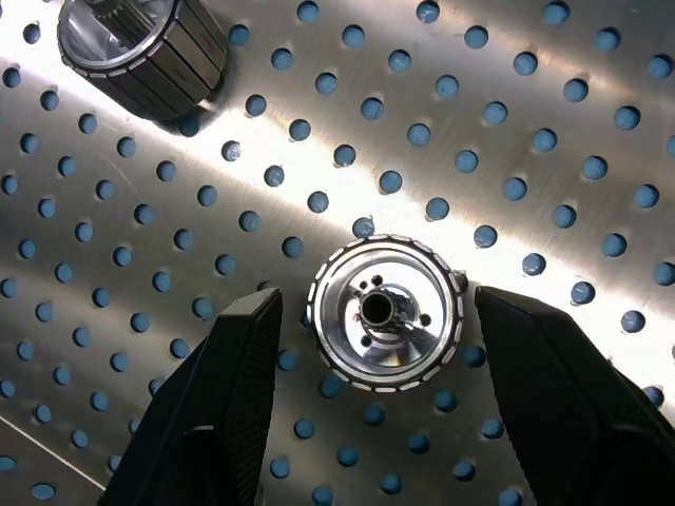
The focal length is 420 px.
Question: Please tell me whether the point at <555, 350> or the point at <21, 358> is farther from the camera.
A: the point at <21, 358>
B: the point at <555, 350>
Answer: A

Question: What distance separates the point at <431, 63> from the camera?
A: 0.06 metres
B: 0.13 metres
Answer: B

Question: distance from the point at <188, 144> to the point at <555, 350>?
A: 0.12 metres
B: 0.50 metres
C: 0.31 metres
D: 0.20 metres
Answer: A

Question: Estimate how far from the lens the point at <168, 355> is.
A: 0.29 metres
B: 0.14 metres
Answer: B

Question: Please estimate how far the point at <431, 63> lies from the point at <21, 358>.
A: 0.17 metres
B: 0.04 metres
C: 0.11 metres
D: 0.07 metres
Answer: A

Question: Any idea how far the point at <168, 355> is from the point at <107, 135>?
A: 0.08 metres
B: 0.12 metres
Answer: A

